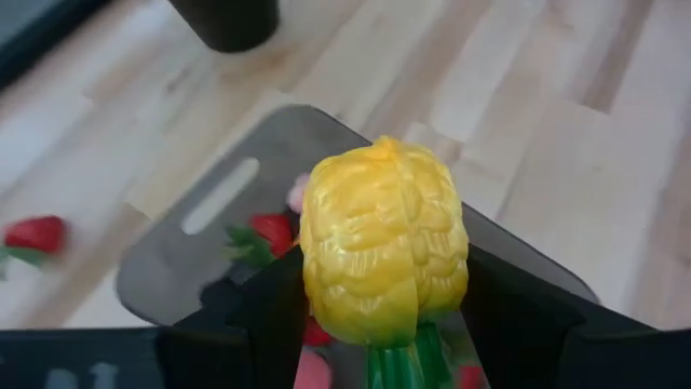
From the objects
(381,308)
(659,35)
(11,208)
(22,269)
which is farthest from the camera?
(659,35)

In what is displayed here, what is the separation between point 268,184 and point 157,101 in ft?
0.613

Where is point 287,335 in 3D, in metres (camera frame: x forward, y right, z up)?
(0.079, -0.014, -0.031)

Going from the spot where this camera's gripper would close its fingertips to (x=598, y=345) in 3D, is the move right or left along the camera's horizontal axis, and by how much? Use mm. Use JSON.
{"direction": "right", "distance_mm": 27}

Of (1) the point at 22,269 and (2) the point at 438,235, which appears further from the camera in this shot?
(1) the point at 22,269

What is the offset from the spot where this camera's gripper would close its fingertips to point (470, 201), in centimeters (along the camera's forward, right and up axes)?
(15.2, 8.0, 1.7)

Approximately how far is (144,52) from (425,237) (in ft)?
1.244

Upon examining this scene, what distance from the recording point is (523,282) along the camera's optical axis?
3.00 inches

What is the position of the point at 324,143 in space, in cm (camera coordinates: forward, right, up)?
(21.2, -1.5, 3.3)

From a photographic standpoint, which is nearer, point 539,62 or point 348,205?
point 348,205

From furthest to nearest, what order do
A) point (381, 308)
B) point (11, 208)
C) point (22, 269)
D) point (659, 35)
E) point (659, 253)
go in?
point (659, 35) > point (11, 208) > point (22, 269) > point (659, 253) > point (381, 308)

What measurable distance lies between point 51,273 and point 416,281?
298 millimetres

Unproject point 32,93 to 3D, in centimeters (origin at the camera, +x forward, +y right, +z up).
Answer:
(33.5, -30.6, 10.1)

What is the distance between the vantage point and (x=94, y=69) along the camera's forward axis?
0.343 meters

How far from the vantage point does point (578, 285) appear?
166 millimetres

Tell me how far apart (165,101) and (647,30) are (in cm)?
44.9

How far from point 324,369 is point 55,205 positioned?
0.839ft

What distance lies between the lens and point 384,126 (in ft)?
0.963

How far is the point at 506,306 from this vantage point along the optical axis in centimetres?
7.6

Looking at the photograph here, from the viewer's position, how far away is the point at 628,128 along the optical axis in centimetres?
27.9

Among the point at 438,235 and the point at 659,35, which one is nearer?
the point at 438,235

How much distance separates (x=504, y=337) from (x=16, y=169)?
395mm

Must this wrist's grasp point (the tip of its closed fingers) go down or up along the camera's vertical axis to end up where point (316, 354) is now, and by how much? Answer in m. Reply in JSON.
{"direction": "down", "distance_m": 0.074}

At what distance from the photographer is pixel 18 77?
1.131ft

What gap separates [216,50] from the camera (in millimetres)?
342

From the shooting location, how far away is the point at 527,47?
0.321m

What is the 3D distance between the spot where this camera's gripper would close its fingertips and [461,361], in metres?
0.119
